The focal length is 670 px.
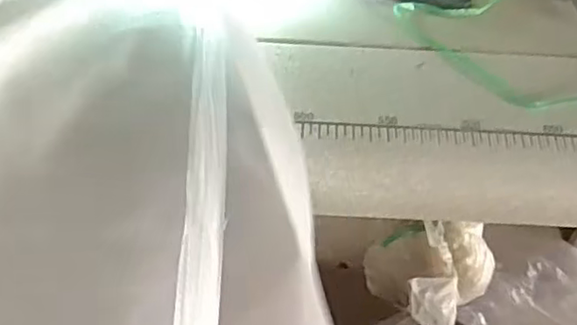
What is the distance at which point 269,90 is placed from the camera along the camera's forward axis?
0.384 metres

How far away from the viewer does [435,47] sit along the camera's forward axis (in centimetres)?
42.7

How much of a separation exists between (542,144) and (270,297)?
0.187 meters

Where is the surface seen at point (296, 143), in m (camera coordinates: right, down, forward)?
(0.005, -0.011, 0.377)

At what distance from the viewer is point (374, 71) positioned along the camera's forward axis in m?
0.417

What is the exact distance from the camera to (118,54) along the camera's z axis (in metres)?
0.400

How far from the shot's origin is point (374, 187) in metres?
0.384

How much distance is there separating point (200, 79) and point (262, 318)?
13.6cm

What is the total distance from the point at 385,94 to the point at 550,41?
0.390 feet

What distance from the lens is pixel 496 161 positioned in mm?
382

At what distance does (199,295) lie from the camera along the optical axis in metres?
0.293

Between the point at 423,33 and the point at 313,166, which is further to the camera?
the point at 423,33

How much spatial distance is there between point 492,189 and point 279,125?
0.129 meters

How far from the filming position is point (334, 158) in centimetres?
38.2

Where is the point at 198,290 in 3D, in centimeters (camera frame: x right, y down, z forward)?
(-3.8, 5.4, 29.4)

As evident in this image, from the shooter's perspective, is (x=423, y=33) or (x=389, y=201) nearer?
(x=389, y=201)

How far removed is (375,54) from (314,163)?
0.094m

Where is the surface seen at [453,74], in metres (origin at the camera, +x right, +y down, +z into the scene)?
(0.105, -0.055, 0.414)

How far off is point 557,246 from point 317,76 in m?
0.651

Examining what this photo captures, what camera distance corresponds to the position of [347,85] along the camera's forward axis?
41.0 centimetres
